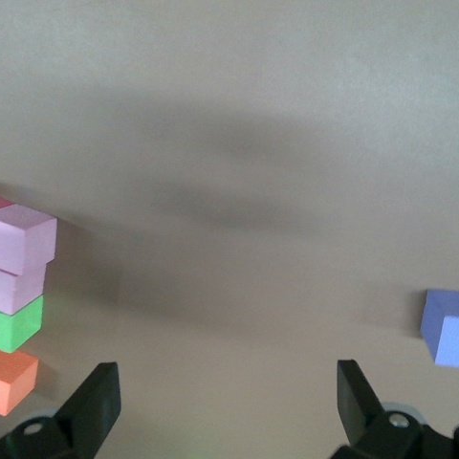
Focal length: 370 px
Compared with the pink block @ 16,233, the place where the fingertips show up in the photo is lower.
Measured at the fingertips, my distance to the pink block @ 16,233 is 0.383 m.
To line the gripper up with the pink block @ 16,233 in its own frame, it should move 0.266 m left and 0.025 m up.
